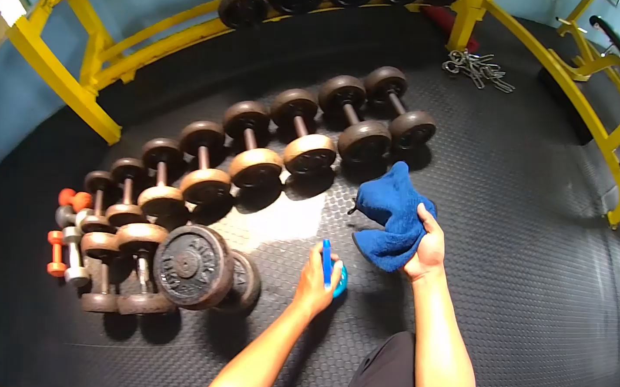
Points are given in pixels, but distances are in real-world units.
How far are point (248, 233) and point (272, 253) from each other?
0.09 meters

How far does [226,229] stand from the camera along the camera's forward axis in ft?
2.39

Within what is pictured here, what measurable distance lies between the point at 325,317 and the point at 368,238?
27.6 cm

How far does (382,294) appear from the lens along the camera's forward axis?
25.02 inches

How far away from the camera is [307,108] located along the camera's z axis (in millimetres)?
758

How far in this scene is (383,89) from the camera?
758 millimetres

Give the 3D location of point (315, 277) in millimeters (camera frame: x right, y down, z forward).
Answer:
(11, 160, 496)

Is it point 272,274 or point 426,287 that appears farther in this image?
point 272,274

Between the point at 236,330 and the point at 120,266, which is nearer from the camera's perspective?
the point at 236,330

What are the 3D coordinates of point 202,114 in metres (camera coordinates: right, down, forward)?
(-0.433, -0.324, 0.989)

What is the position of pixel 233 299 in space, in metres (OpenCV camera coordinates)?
(-0.182, 0.252, 0.589)

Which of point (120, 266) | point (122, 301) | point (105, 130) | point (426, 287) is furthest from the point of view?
point (105, 130)

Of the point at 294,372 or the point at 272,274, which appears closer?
the point at 294,372

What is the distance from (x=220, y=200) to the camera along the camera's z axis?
72.6cm

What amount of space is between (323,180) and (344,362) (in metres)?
0.48

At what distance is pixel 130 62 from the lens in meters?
0.75

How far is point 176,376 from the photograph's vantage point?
544 mm

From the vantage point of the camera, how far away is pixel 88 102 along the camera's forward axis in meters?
0.69

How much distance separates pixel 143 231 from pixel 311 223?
44.3cm

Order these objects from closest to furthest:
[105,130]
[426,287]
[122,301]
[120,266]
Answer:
[426,287]
[122,301]
[120,266]
[105,130]

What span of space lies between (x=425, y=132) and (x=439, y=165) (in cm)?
12.9

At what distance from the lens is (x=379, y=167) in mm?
749

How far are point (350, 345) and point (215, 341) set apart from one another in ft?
1.14
